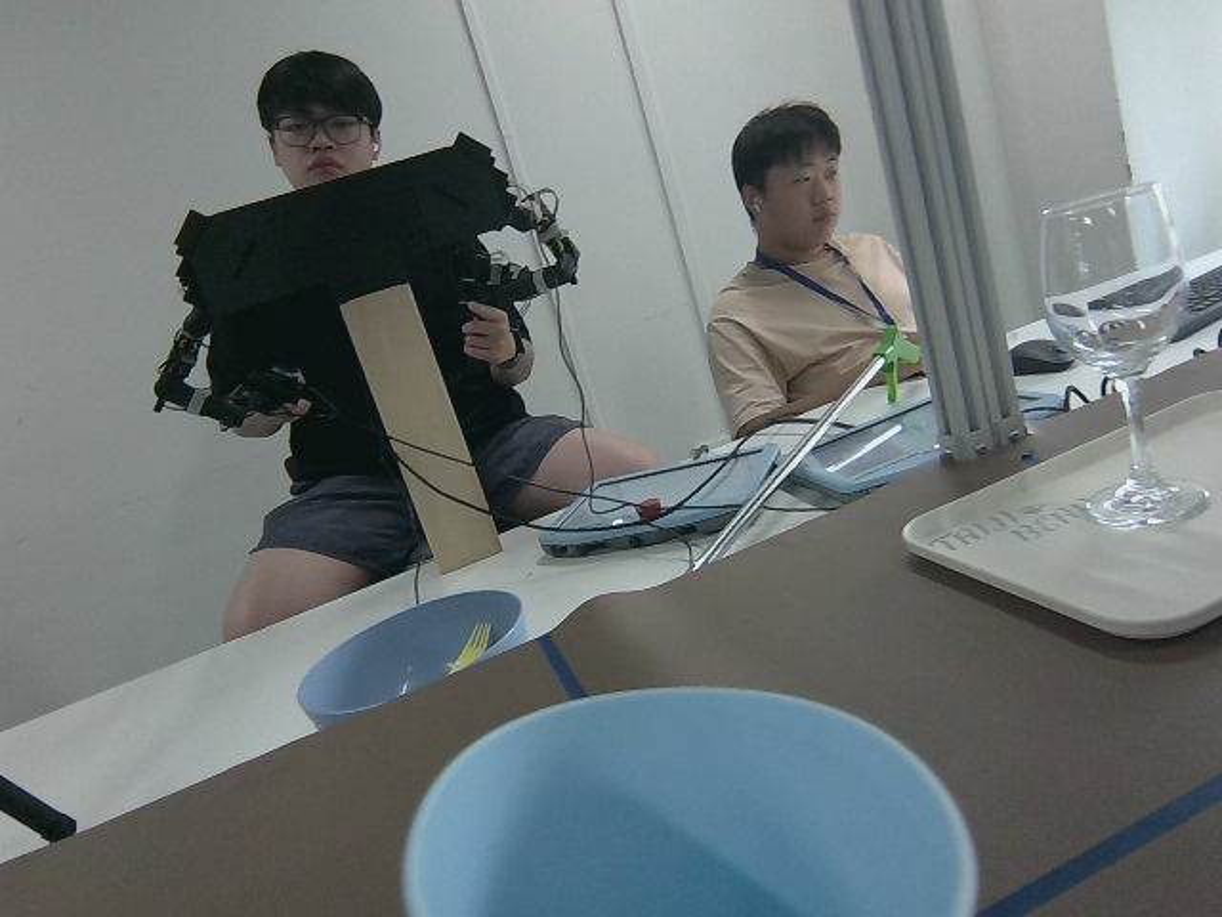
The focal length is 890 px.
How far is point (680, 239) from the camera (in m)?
2.674
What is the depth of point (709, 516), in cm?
103.1
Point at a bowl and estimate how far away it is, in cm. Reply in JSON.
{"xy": [401, 654], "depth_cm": 80.6}
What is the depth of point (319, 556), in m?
1.377
